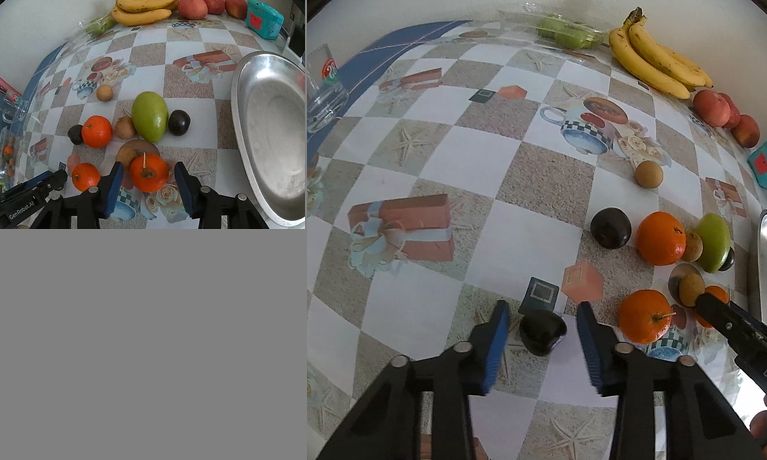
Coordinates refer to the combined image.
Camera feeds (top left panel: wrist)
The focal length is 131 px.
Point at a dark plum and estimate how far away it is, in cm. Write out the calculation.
Pixel: (179, 122)
Endpoints: (174, 135), (183, 110)
Size in pixels = √((183 − 174)² + (135 − 110)²) = 27 px
Actual size ≈ 2.7 cm
Depth = focal length × actual size ÷ size in pixels = 131 × 2.7 ÷ 27 = 13.1 cm
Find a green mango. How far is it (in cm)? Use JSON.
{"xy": [150, 119], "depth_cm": 12.5}
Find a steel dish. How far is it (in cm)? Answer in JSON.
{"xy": [244, 121], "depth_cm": 11.6}
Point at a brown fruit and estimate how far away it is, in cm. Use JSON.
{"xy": [127, 156], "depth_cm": 13.0}
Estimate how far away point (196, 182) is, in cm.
8.0
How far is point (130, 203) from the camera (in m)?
0.130
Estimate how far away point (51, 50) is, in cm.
45.9
